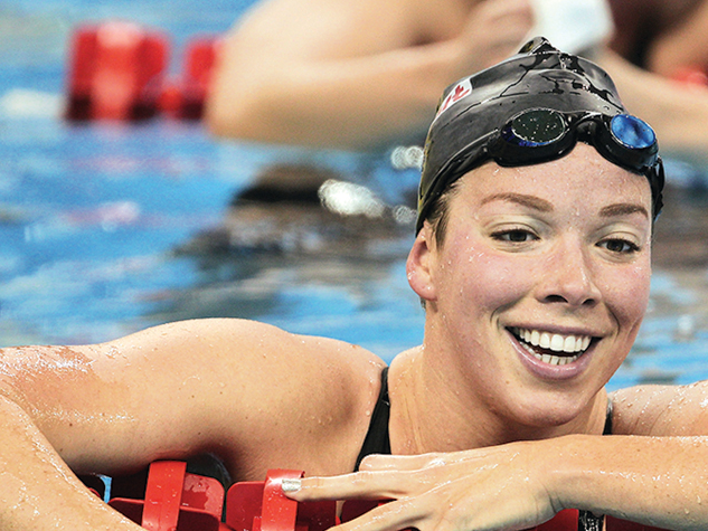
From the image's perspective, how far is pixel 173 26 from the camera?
2383cm

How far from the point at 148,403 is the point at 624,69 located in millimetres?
7322

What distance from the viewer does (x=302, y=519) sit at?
6202 mm

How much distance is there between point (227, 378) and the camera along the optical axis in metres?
6.33

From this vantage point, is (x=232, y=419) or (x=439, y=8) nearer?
(x=232, y=419)

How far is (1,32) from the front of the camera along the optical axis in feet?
80.0

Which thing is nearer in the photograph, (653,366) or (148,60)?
(653,366)

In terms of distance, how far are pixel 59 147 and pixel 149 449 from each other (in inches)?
422

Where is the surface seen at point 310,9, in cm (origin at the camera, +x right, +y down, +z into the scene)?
(-21, -121, 1457)

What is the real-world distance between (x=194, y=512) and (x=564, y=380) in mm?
809

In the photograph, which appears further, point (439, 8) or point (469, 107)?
point (439, 8)

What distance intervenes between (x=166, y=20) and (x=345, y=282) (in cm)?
1262

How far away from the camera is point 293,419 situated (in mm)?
6497

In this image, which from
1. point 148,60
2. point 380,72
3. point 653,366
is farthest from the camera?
point 148,60

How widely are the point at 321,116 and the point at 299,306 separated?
8.41 feet

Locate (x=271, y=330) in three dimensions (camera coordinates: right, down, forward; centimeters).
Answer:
(-18, 14, 669)

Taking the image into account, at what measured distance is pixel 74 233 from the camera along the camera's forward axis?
13484mm

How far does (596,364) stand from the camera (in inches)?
239

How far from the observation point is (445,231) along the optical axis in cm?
630

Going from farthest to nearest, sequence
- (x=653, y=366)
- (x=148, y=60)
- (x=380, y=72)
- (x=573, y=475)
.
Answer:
(x=148, y=60), (x=380, y=72), (x=653, y=366), (x=573, y=475)

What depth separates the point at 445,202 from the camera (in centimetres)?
636

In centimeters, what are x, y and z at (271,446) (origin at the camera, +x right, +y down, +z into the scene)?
(-18, 38, 653)

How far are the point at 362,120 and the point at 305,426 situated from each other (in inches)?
281
